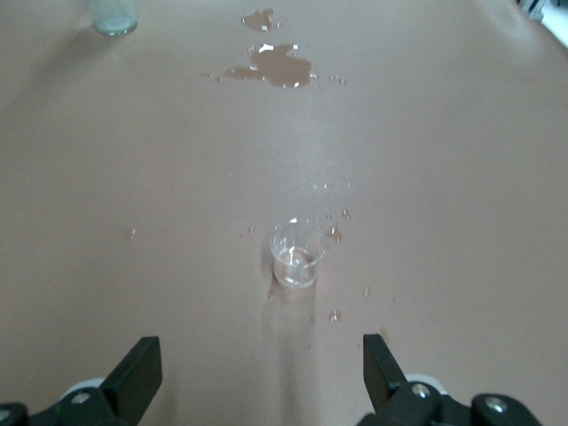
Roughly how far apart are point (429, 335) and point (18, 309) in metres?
0.393

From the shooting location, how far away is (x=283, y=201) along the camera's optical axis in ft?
1.323

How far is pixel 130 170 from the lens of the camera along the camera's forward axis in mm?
426

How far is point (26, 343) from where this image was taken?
31.1 cm

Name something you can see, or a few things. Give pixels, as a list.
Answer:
- clear glass (296,254)

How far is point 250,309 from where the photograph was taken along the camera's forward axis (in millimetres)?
331

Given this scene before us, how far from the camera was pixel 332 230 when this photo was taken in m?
0.382

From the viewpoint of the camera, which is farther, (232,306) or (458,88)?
(458,88)

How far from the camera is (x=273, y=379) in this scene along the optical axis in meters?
0.297

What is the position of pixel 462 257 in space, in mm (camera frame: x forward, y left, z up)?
(365, -189, -47)

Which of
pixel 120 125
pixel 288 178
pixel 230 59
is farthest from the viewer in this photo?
pixel 230 59

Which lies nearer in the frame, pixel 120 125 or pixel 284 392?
pixel 284 392

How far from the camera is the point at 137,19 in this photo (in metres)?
0.632

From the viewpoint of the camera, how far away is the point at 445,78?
0.541m

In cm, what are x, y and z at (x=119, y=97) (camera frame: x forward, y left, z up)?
(50.5, 24.7, 17.4)

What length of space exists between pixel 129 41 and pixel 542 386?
0.731 meters

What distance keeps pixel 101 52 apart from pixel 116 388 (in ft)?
2.023

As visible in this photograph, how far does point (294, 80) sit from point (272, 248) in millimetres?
298
